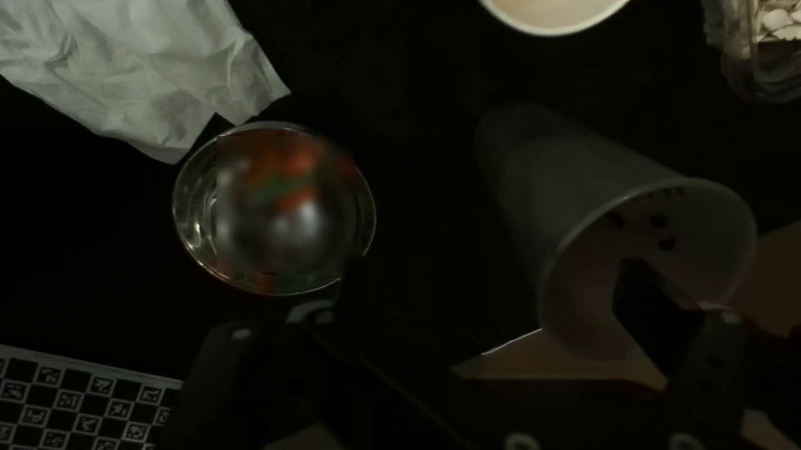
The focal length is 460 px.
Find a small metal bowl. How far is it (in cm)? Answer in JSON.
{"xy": [276, 206], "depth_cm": 31.6}
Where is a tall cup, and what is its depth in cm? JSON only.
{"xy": [550, 181], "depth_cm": 21.9}
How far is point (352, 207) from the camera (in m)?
0.309
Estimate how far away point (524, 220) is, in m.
0.223
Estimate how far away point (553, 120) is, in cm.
28.4
